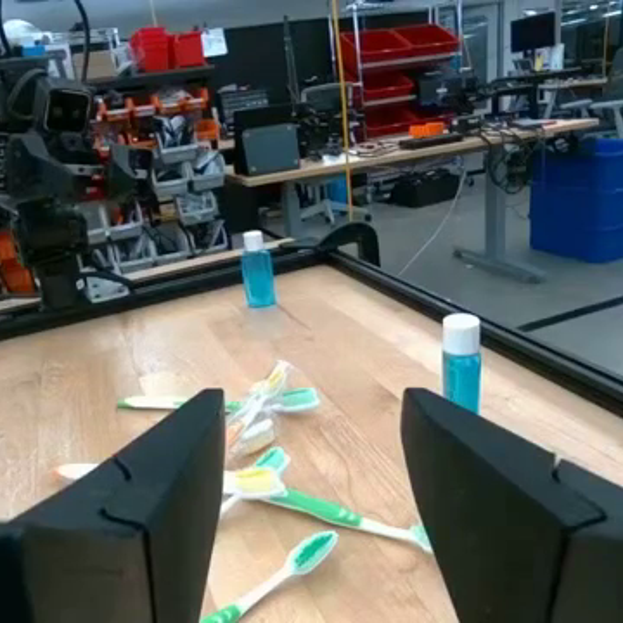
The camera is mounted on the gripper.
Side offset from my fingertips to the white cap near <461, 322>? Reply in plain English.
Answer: The sideways correction needed to align the end effector with the white cap near <461, 322> is 11.8 centimetres to the right.
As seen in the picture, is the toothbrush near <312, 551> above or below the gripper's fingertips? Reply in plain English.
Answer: The toothbrush near <312, 551> appears below the gripper's fingertips in the picture.
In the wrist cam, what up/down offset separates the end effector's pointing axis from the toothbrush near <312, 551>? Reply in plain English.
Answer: The gripper's vertical error to the toothbrush near <312, 551>, expressed in its own frame, is 16.4 centimetres down.
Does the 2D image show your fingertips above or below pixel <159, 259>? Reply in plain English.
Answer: The fingertips appear below pixel <159, 259> in the 2D image.
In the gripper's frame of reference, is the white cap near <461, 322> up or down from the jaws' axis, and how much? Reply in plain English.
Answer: In gripper coordinates, the vertical correction needed to align with the white cap near <461, 322> is 7.5 centimetres down.
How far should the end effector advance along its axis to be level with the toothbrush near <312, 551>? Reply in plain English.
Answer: Moving straight along its axis, the tool tip reaches the level of the toothbrush near <312, 551> after 13.6 centimetres.
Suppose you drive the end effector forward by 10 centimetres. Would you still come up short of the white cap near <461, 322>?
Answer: yes
